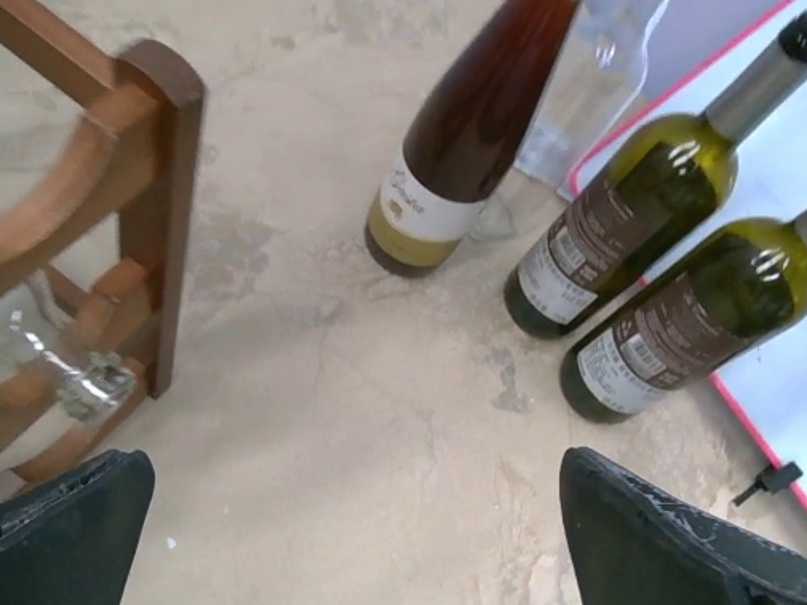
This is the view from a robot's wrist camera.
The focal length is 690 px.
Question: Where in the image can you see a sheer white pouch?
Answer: I can't see the sheer white pouch here.

